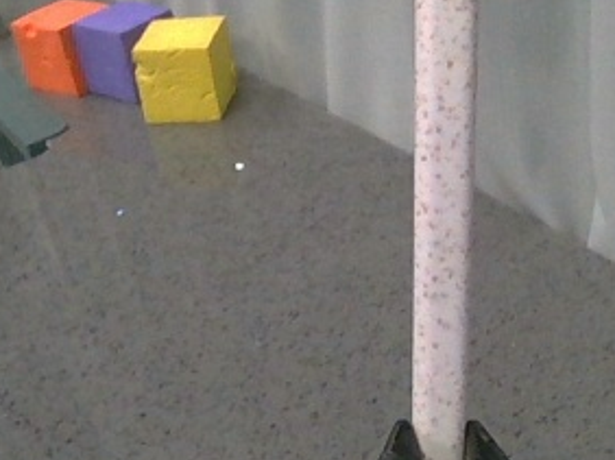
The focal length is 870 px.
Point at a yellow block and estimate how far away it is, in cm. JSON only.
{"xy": [184, 66], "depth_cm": 63.3}
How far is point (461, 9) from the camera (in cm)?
7.8
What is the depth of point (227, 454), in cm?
37.7
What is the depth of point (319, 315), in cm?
45.4
